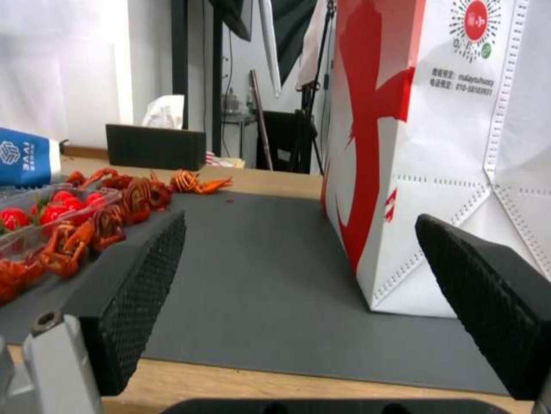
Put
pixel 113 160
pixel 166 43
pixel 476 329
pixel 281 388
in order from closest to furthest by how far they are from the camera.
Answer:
1. pixel 476 329
2. pixel 281 388
3. pixel 113 160
4. pixel 166 43

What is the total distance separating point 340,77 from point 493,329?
0.323 m

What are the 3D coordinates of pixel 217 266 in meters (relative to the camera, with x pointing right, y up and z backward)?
(-0.065, -0.049, -0.303)

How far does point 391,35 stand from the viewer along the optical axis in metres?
0.226

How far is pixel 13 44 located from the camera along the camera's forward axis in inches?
30.45

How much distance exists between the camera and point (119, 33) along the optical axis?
751 mm

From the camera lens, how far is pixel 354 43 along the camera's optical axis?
31.1cm

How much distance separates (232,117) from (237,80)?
100.7 cm

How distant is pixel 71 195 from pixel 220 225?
204mm

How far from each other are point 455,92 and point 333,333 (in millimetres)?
167

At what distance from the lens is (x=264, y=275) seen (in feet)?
0.952

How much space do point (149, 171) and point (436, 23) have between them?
0.658 m

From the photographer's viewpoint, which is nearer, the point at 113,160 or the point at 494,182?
the point at 494,182

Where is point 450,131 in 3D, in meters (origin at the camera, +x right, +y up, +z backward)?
(0.135, 0.043, -0.214)

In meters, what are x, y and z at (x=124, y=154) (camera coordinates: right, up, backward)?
(-0.389, 0.099, -0.708)

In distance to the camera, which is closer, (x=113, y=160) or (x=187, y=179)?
(x=187, y=179)

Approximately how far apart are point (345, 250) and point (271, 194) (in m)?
0.279

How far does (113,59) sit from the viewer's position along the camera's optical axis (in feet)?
2.409

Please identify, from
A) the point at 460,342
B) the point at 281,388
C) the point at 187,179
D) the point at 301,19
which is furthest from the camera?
the point at 301,19

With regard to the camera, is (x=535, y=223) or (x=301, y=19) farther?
(x=301, y=19)

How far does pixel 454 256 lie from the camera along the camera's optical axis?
0.098 metres

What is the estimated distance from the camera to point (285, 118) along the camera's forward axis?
2.750m

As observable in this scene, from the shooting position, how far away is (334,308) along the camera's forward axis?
24.7 centimetres
